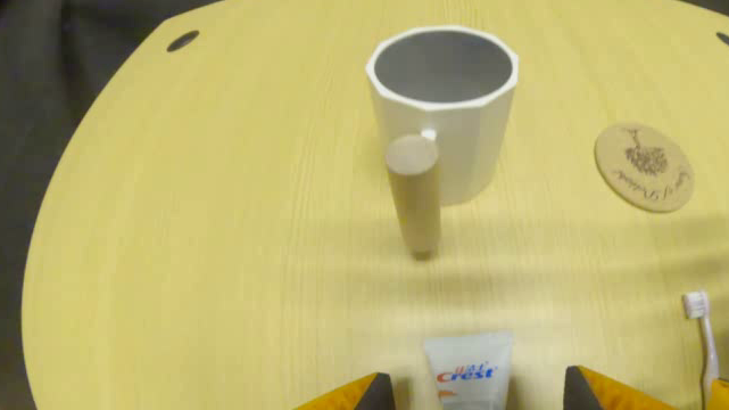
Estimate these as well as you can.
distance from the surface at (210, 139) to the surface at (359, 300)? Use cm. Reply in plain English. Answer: A straight line from the surface at (210, 139) to the surface at (359, 300) would be 22.4 centimeters long.
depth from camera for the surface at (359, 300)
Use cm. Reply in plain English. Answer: The estimated depth of the surface at (359, 300) from the camera is 21.5 centimeters.
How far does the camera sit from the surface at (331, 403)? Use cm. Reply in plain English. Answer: Seen from the camera, the surface at (331, 403) lies at a depth of 12.0 centimeters.
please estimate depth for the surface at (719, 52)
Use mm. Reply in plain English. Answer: Seen from the camera, the surface at (719, 52) lies at a depth of 298 millimeters.
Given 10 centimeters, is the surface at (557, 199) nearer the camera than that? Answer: No.
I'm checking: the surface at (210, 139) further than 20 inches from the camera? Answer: No.
